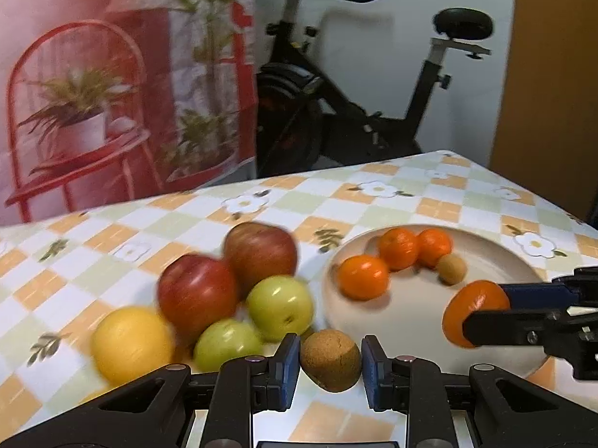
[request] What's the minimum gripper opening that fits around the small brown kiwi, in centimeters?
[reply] Approximately 2.9 cm
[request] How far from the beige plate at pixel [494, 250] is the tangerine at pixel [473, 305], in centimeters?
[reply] Approximately 17.1 cm
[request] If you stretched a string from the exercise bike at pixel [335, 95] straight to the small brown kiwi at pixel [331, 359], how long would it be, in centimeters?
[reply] Approximately 127.2 cm
